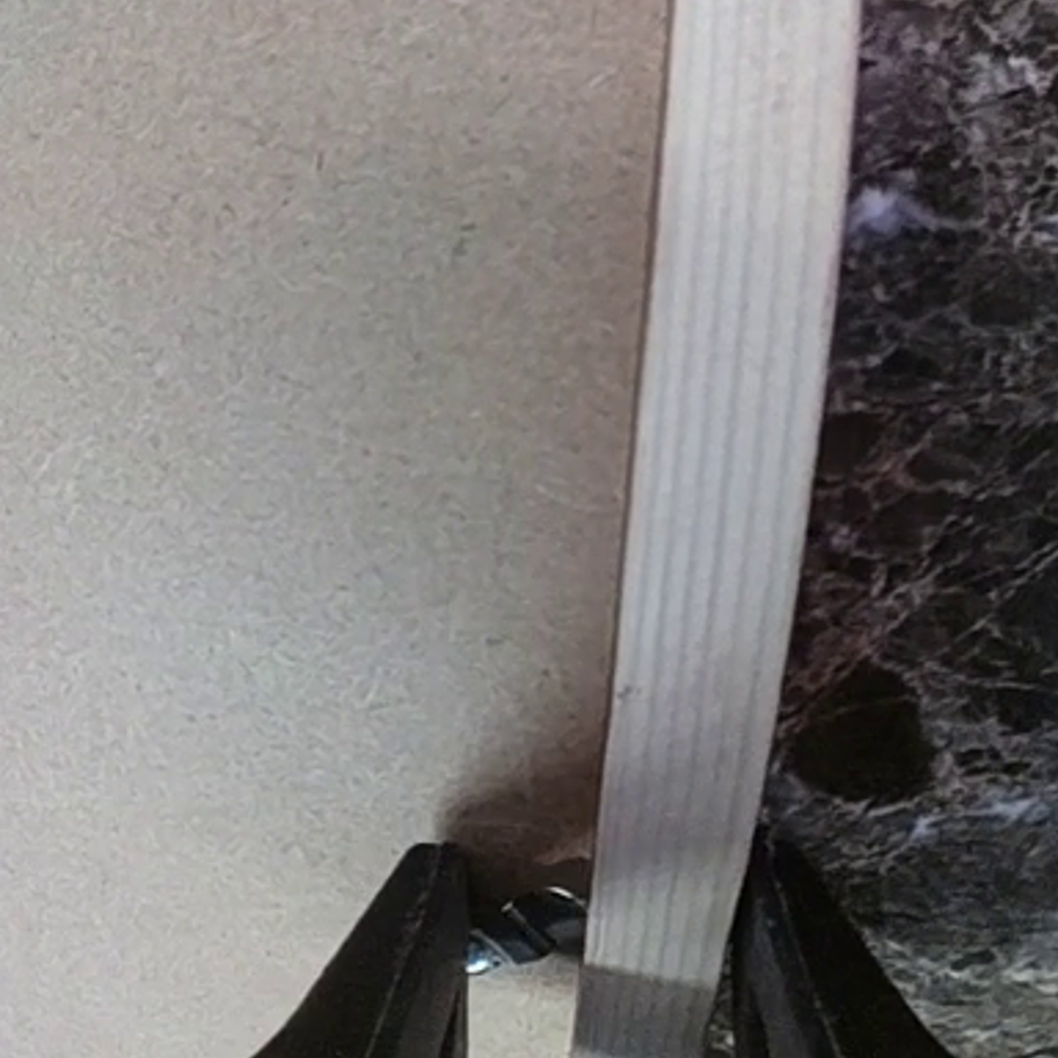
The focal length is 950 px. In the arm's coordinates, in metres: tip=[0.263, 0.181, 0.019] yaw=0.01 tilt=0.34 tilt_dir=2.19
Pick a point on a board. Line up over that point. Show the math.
Board: at (213, 293)
Spot straight below the gripper: (601, 883)
Gap right in the image ≈ -0.040 m
Gap up in the image ≈ 0.062 m
Image right, in the arm's axes = (cos(yaw), sin(yaw)) = (cos(0.01), sin(0.01)) = (1.000, 0.010)
Image up, in the arm's axes = (-sin(yaw), cos(yaw)) = (-0.010, 1.000)
Move = gap right · image right + gap up · image up = -0.040 · (1.000, 0.010) + 0.062 · (-0.010, 1.000) = (-0.041, 0.062) m
Target = tip + move = (0.263, 0.181) + (-0.041, 0.062) = (0.222, 0.243) m
Length of the move = √((-0.041)² + 0.062²) = 0.074 m
Lined up before the move (within 0.02 m)? 0.074 ≥ 0.02, so no
